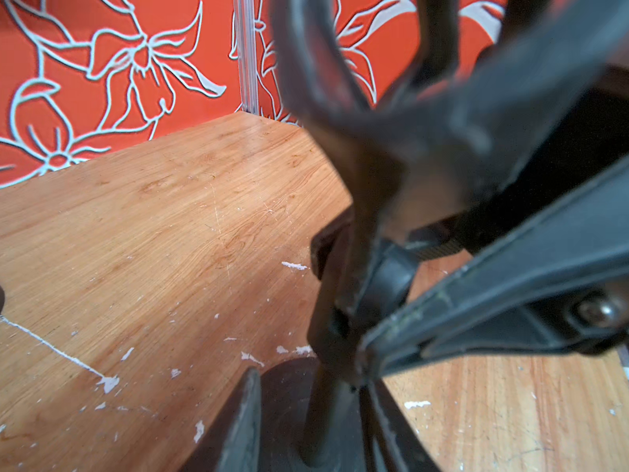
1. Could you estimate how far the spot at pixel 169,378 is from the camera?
Approximately 19.5 cm.
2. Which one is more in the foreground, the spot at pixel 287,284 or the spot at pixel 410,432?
The spot at pixel 410,432.
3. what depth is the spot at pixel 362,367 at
Approximately 6.2 cm.
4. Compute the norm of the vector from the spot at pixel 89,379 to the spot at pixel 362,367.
Approximately 22.6 cm.
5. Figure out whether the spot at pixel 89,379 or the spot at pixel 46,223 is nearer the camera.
The spot at pixel 89,379.
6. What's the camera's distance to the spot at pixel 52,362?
Approximately 19.6 cm.
